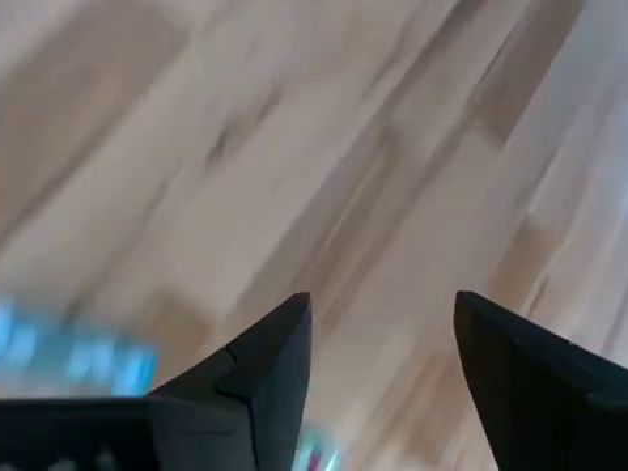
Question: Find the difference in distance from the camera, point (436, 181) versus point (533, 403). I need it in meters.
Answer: about 0.196 m

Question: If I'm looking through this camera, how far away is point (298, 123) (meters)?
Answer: about 0.227 m

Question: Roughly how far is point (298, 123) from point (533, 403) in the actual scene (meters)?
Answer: about 0.187 m

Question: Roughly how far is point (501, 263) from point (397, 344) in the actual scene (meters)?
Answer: about 0.100 m

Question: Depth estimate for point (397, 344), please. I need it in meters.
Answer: about 0.247 m

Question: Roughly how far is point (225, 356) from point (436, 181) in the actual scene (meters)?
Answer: about 0.219 m

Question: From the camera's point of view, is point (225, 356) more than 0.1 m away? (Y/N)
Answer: N

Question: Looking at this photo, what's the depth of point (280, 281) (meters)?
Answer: about 0.220 m

